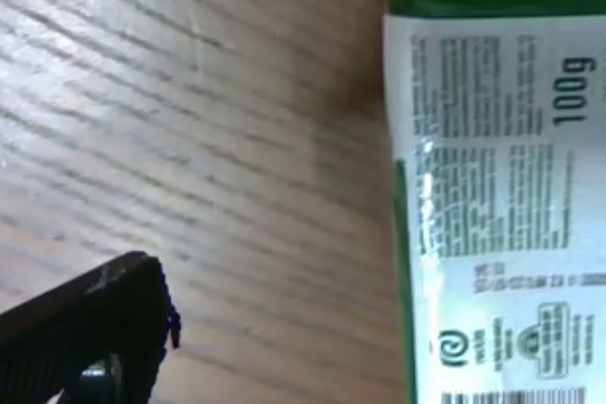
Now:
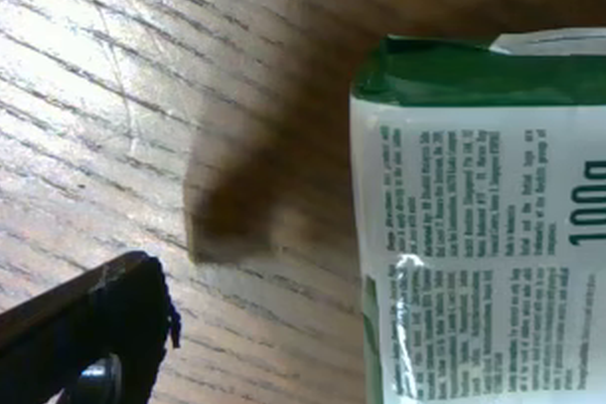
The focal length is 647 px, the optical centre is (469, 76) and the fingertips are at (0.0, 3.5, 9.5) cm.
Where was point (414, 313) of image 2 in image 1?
[435, 184]
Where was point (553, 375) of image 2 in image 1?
[542, 235]
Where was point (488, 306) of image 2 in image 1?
[492, 178]
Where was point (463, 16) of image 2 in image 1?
out of view
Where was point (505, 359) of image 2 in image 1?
[505, 222]
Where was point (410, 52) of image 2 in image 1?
out of view
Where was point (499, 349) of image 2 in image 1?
[501, 214]
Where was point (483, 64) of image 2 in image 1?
out of view
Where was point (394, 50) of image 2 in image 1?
out of view
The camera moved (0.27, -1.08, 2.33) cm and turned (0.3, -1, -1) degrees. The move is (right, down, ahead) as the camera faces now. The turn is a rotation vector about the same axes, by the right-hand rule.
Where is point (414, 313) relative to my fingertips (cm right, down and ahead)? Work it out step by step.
In image 1: (435, 184)
Lens distortion: small
Corrected for the turn = (435, 184) rotated by (-0.3, 1, 1) degrees = (444, 187)
Shift in y = 187 − 313 = -126 px
Pixels from centre = 187 − 76 = 111 px
Depth = (focal length × move down − pixels from centre × move ahead) / shift = (647 × (-1.08) − 111 × 2.33) / (-126) = (-698.76 − 258.63) / (-126) = -957.39 / (-126) = 7.6 cm
Right of the camera = (x − centre x) × depth / focal length = (414 − 469) × 7.6 / 647 = -0.6 cm
Down from the camera = (y − centre y) × depth / focal length = (313 − 76) × 7.6 / 647 = 2.8 cm
Offset = (right, down, depth) − fingertips = (-0.6, 2.8, 7.6) − (0.0, 3.5, 9.5) = (-0.6, -0.7, -1.9) cm
Would the fingertips close on that exact spot? maybe
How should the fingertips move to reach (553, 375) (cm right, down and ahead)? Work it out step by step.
In image 1: (542, 235)
Lens distortion: small
Corrected for the turn = (542, 235) rotated by (-0.3, 1, 1) degrees = (551, 240)
Shift in y = 240 − 375 = -135 px
Pixels from centre = 240 − 76 = 164 px
Depth = (focal length × move down − pixels from centre × move ahead) / shift = (647 × (-1.08) − 164 × 2.33) / (-135) = (-698.76 − 382.12) / (-135) = -1080.88 / (-135) = 8.0 cm
Right of the camera = (x − centre x) × depth / focal length = (553 − 469) × 8.0 / 647 = 1.0 cm
Down from the camera = (y − centre y) × depth / focal length = (375 − 76) × 8.0 / 647 = 3.7 cm
Offset = (right, down, depth) − fingertips = (1.0, 3.7, 8.0) − (0.0, 3.5, 9.5) = (1.0, 0.2, -1.5) cm
Would the fingertips close on that exact spot? yes
